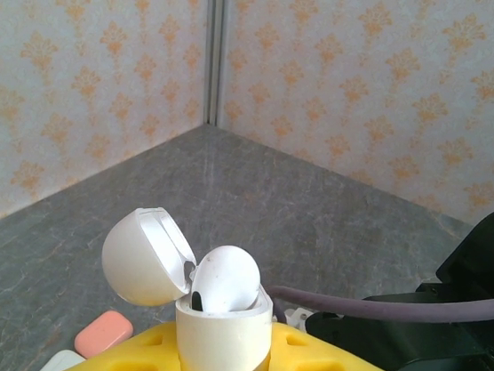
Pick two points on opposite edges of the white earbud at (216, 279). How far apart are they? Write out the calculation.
Actual span: about 1.5 cm
Endpoints: (192, 279), (259, 279)
Apparent span = 259 - 192 = 67 px
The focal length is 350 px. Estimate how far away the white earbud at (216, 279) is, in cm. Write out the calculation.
Depth = focal length * actual span / apparent span = 350 * 1.5 / 67 = 7.8 cm
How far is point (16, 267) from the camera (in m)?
0.475
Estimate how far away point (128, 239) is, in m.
0.069
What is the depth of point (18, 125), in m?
0.545
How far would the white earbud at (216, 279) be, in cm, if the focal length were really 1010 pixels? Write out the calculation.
Depth = focal length * actual span / apparent span = 1010 * 1.5 / 67 = 22.6 cm
